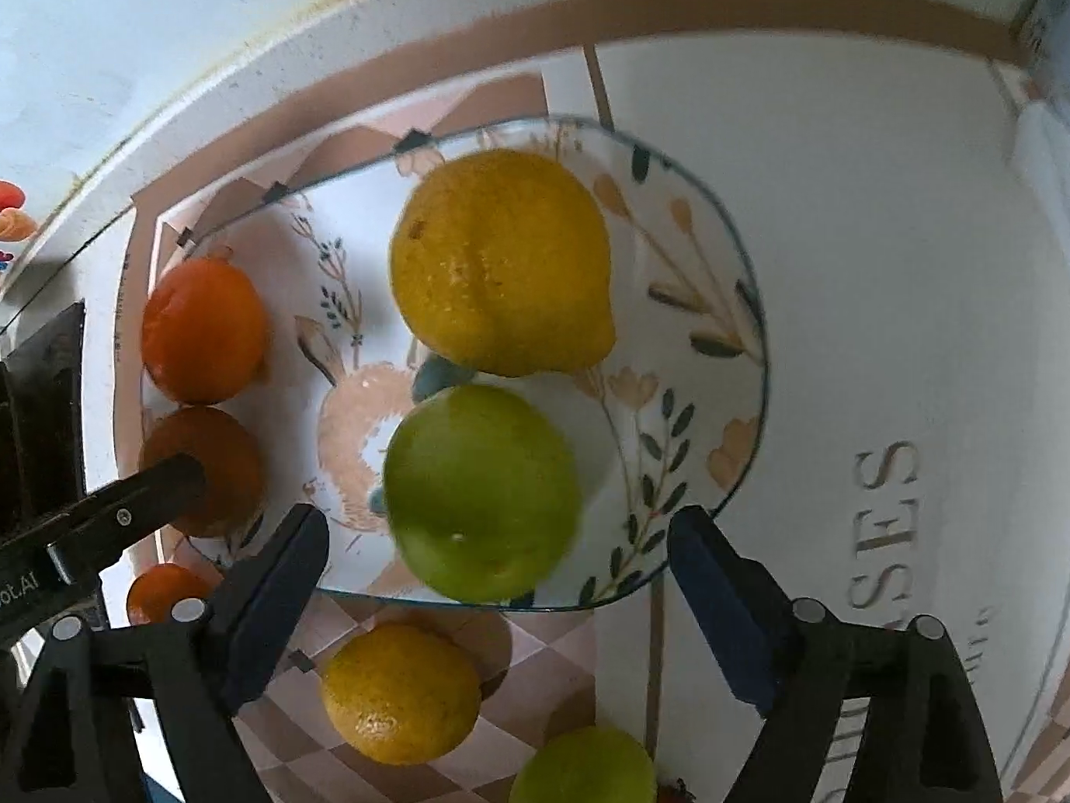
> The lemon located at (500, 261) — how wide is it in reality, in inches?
Close to 2 in.
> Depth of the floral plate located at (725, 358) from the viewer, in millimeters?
Close to 128 mm.
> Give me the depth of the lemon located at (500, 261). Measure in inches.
Somewhere near 4 in.
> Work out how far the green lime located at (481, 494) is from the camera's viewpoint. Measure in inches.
The depth is 5 in.
